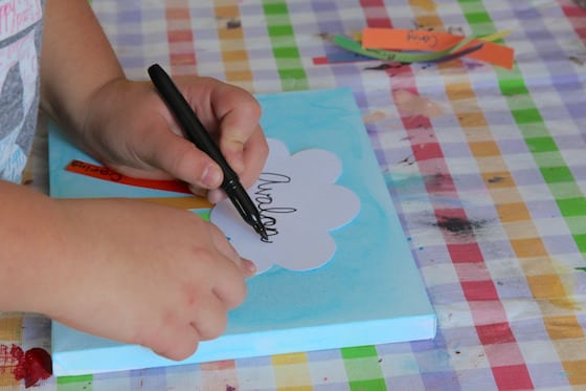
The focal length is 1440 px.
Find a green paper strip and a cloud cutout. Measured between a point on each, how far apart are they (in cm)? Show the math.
Green paper strip: pixel (399, 55), depth ≈ 105.6 cm
Cloud cutout: pixel (292, 210), depth ≈ 88.6 cm
Offset in the image plane ≈ 13.7 cm
Depth offset = 105.6 - 88.6 = 17.0 cm
Distance = √(offset in the image plane² + depth offset²) = √(13.7² + 17.0²) = 21.8 cm
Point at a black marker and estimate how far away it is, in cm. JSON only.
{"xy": [205, 146], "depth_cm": 87.7}
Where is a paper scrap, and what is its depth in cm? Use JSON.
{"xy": [434, 44], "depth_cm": 107.5}
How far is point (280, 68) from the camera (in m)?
1.047
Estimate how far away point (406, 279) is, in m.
0.840
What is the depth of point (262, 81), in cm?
103.3
